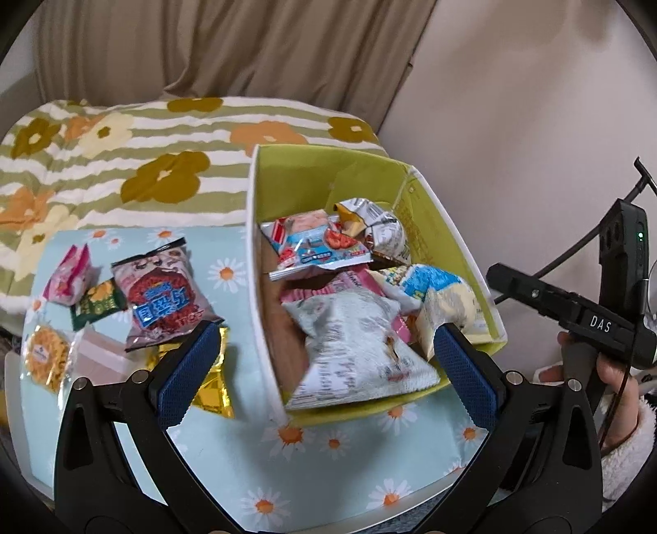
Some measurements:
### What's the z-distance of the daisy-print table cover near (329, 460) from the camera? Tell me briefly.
Close to 22.5 centimeters.

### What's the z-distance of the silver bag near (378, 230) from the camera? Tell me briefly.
Close to 32.4 centimeters.

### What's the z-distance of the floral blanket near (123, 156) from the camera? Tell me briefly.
Close to 62.9 centimeters.

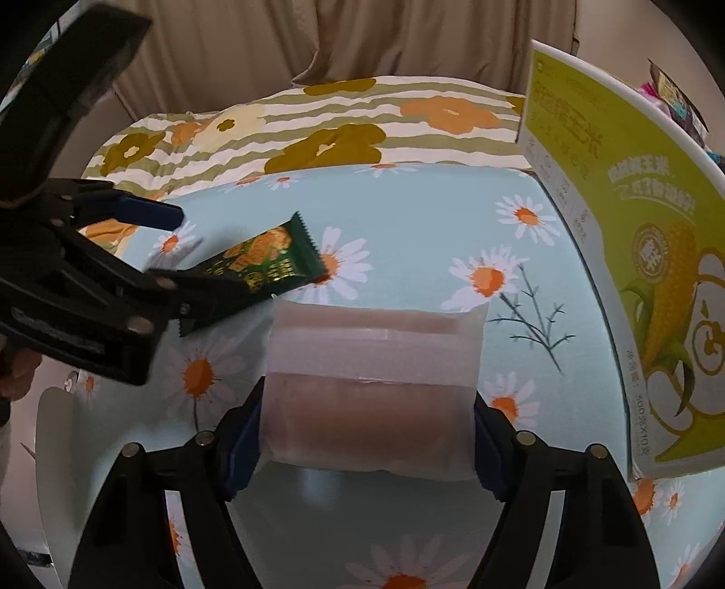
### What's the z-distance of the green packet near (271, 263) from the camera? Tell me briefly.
Close to 14.6 centimeters.

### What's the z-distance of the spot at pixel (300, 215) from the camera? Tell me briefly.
Close to 17.4 centimeters.

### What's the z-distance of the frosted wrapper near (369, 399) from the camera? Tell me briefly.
Close to 9.3 centimeters.

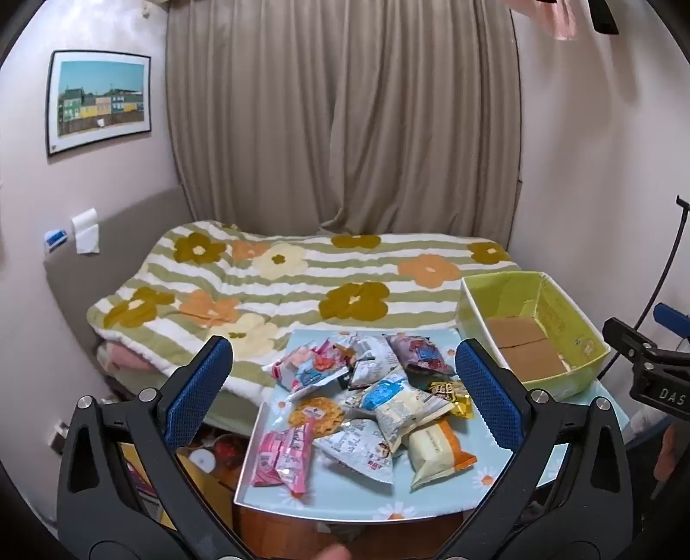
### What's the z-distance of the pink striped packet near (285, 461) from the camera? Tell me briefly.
Close to 27.7 centimeters.

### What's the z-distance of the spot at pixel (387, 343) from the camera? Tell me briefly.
Close to 46.9 centimeters.

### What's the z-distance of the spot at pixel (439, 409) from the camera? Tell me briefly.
Close to 33.2 centimeters.

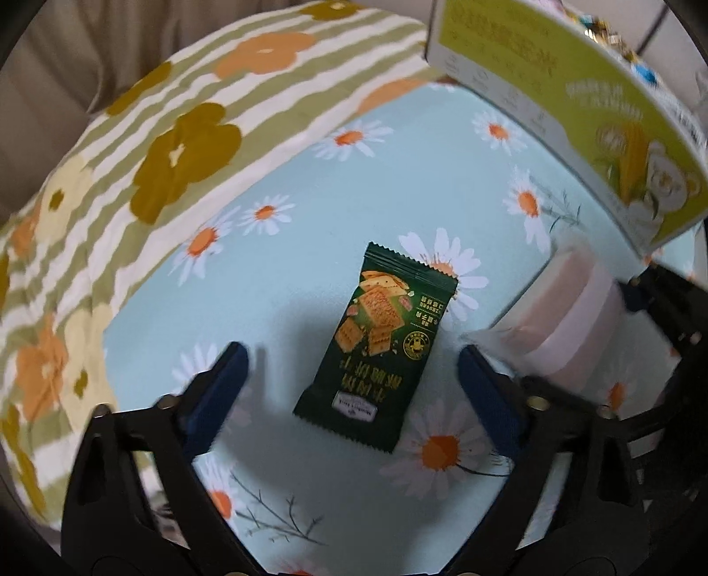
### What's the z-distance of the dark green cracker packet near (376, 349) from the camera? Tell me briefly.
Close to 12.9 centimeters.

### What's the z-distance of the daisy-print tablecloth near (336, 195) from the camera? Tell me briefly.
Close to 17.0 centimeters.

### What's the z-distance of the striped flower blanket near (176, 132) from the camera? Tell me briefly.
Close to 44.4 centimeters.

